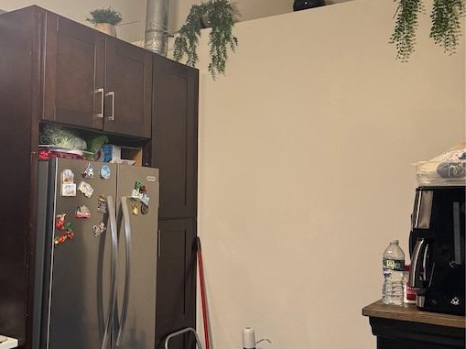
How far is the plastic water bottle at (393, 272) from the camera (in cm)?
196.6
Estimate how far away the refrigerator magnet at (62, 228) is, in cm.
242.4
